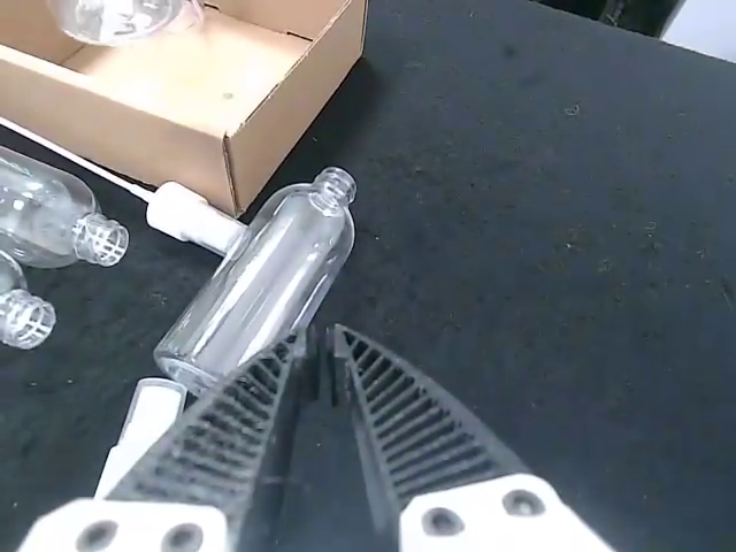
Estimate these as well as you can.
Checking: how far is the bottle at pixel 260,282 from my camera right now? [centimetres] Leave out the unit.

18.7

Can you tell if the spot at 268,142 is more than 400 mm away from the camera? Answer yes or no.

No

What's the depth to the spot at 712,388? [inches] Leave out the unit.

8.2

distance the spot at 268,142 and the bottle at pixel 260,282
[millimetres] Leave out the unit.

70

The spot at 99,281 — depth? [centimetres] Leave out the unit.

21.6

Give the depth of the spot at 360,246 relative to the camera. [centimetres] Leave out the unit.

23.4

